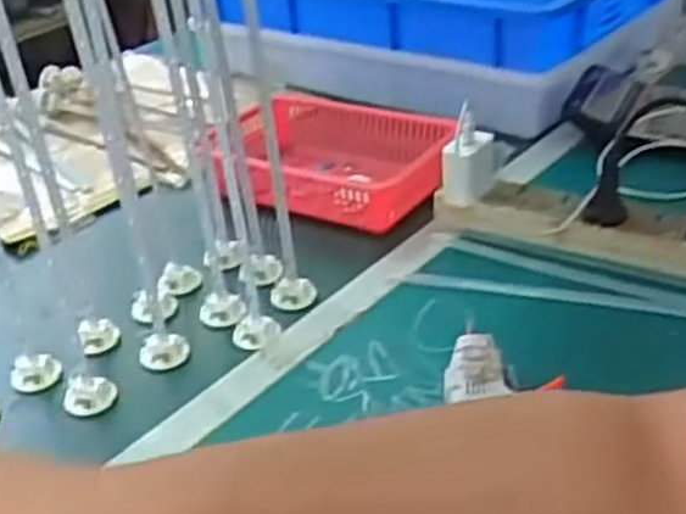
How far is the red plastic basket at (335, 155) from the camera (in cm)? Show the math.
Edge pixels: (244, 147), (441, 182)
Actual size ≈ 20.2 cm
Size in pixels = √((441 − 244)² + (182 − 147)²) = 200 px
Focal length ≈ 900 px
Depth = focal length × actual size / size in pixels = 900 × 20.2 / 200 = 90.9 cm
